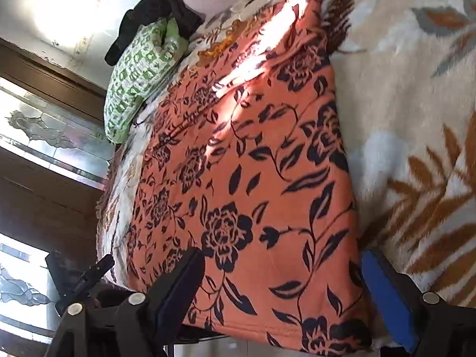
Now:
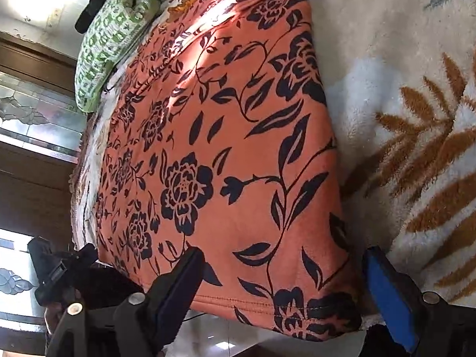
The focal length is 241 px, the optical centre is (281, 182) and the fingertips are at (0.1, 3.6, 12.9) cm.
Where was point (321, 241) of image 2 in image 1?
[342, 281]
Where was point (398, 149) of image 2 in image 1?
[403, 209]
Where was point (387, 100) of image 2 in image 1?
[397, 168]
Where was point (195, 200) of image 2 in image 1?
[235, 243]
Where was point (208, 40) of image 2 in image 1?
[241, 94]
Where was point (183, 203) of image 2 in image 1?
[224, 245]
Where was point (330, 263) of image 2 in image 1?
[349, 297]
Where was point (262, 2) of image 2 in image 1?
[289, 61]
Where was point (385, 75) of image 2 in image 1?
[396, 145]
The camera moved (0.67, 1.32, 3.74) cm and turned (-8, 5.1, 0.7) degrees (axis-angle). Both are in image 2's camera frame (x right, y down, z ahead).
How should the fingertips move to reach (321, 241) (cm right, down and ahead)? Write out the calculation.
Match in image 1: (342, 281)
Lens distortion: too large to triangulate
Estimated depth ~ 12.1 cm
Right of the camera ~ 2.1 cm
Down from the camera ~ 3.1 cm
Offset = (right, down, depth) - fingertips = (2.1, 3.1, 12.1) - (0.1, 3.6, 12.9) = (2.0, -0.5, -0.8) cm
Between the fingers? yes
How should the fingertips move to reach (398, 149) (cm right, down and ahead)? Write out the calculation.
Match in image 1: (403, 209)
Lens distortion: too large to triangulate
Estimated depth ~ 11.1 cm
Right of the camera ~ 5.9 cm
Down from the camera ~ -1.7 cm
Offset = (right, down, depth) - fingertips = (5.9, -1.7, 11.1) - (0.1, 3.6, 12.9) = (5.8, -5.3, -1.8) cm
Between the fingers? no
